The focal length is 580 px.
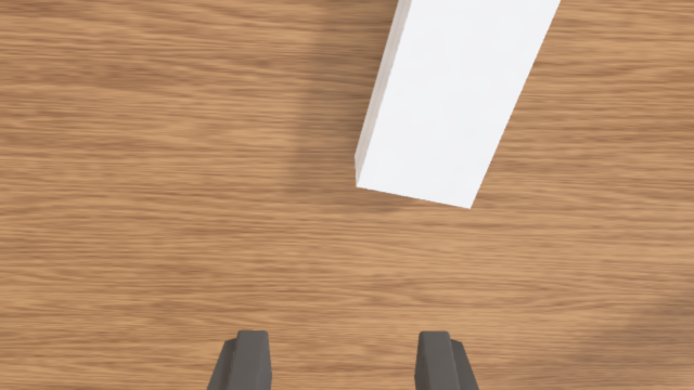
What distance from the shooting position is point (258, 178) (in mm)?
278

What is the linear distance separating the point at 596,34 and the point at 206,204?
192 mm

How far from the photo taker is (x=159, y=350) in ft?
1.12

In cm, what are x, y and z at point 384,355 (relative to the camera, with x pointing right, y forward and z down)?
(2.2, 34.8, 9.7)

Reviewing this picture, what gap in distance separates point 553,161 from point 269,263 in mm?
152

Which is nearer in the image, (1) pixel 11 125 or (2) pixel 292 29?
(2) pixel 292 29

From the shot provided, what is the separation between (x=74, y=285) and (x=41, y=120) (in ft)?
0.33

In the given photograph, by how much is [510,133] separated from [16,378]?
322 millimetres

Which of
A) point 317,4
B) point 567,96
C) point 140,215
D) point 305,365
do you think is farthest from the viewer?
point 305,365

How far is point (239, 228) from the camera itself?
294 mm

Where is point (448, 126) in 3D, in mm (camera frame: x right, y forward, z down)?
(41, 233, -28)

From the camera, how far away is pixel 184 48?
9.54 inches

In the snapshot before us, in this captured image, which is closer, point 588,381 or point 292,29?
point 292,29

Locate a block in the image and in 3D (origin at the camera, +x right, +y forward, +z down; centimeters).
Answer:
[447,94], at (3.9, 22.6, -3.9)

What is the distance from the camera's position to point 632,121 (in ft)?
0.87

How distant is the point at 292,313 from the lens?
328 mm

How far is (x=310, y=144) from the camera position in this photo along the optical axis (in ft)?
0.88

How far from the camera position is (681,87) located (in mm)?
255
